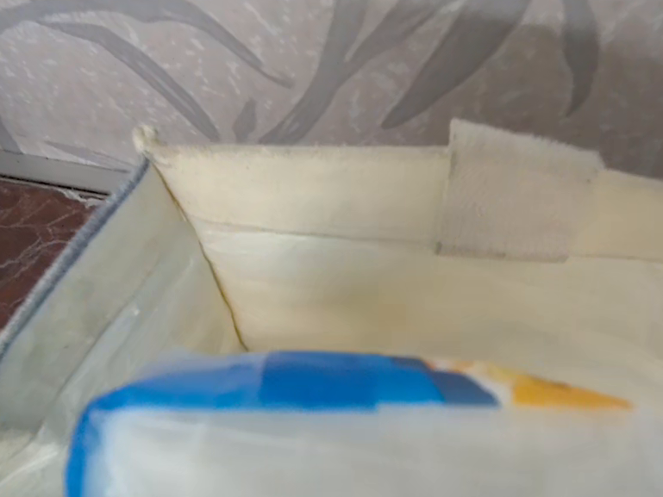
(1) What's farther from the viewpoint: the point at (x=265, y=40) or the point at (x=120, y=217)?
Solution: the point at (x=265, y=40)
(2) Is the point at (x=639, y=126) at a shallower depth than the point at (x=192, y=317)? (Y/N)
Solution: N
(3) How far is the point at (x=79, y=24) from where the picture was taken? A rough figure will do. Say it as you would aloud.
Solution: thirty-eight centimetres
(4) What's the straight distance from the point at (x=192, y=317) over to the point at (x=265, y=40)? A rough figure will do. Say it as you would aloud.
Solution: twenty-one centimetres
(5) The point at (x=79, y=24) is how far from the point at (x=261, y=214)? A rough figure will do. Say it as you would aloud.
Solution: twenty-eight centimetres
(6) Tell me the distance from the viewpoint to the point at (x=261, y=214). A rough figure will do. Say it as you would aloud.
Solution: seventeen centimetres
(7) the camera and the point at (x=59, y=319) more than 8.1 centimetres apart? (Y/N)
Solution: Y
